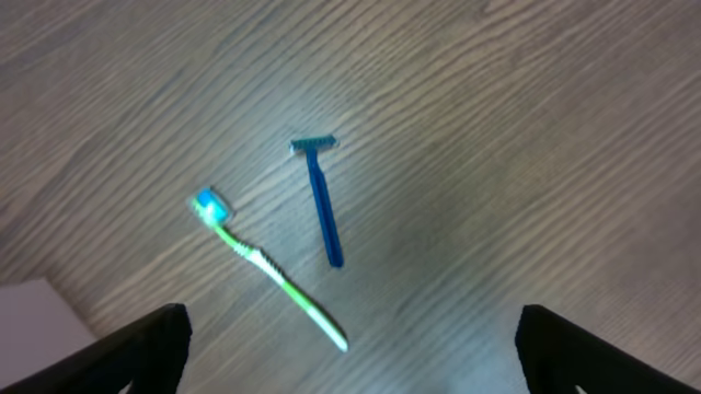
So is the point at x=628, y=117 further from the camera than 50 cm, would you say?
No.
